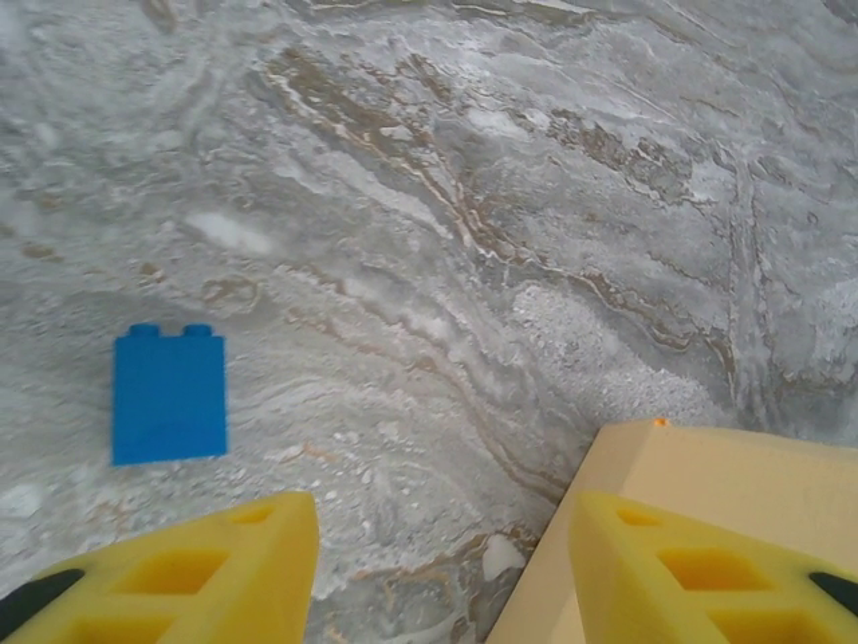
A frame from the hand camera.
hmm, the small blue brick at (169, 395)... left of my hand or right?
Should be left.
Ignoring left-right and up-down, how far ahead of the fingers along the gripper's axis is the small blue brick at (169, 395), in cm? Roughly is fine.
About 7 cm, forward only.
